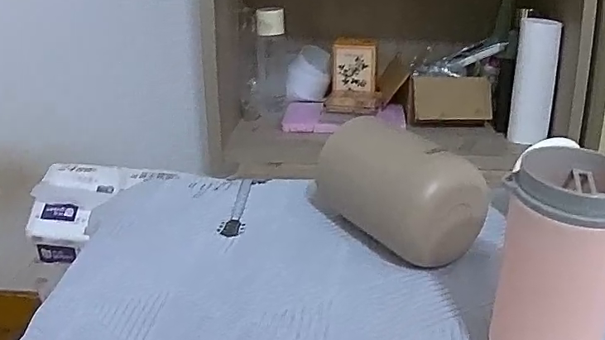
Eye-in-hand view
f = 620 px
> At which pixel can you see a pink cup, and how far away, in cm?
x=559, y=281, 26.5 centimetres
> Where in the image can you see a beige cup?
x=401, y=203
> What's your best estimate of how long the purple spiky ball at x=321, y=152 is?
No purple spiky ball in view, so I can't say.
